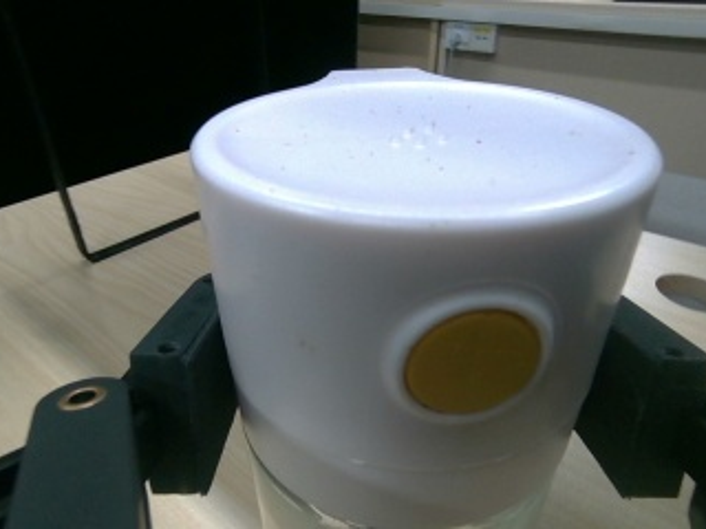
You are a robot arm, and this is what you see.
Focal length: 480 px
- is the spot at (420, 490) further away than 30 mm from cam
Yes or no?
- Yes
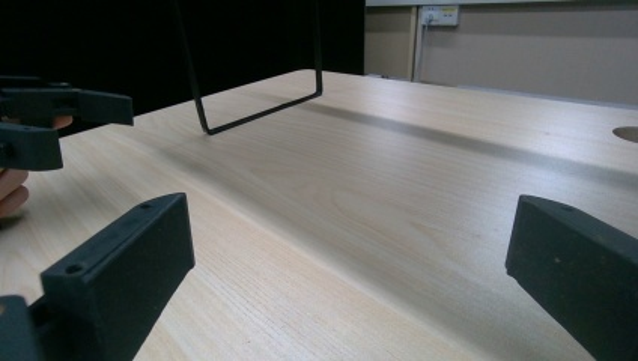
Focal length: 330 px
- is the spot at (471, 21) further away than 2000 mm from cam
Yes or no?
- No
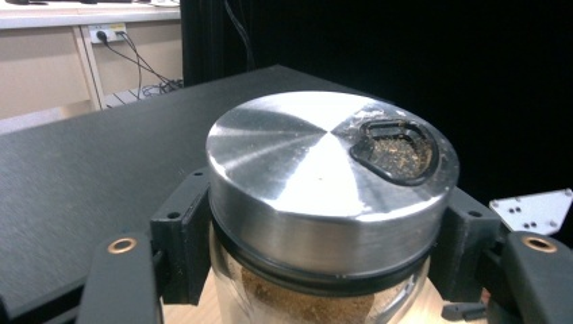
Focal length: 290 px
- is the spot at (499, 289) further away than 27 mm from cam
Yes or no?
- Yes
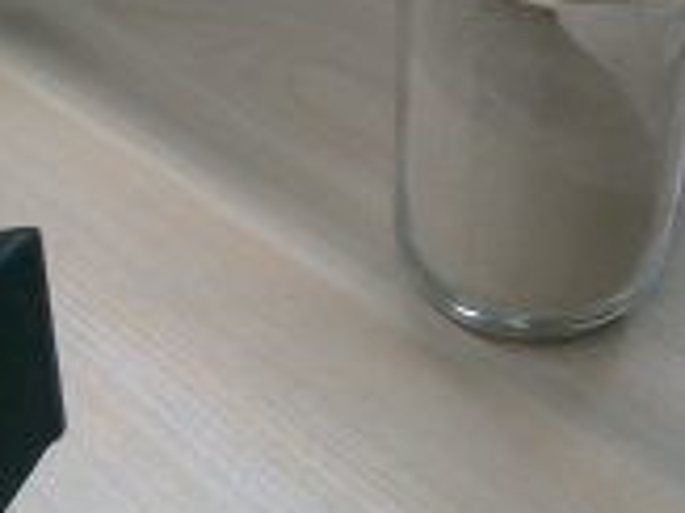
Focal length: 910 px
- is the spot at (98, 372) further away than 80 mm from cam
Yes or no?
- Yes
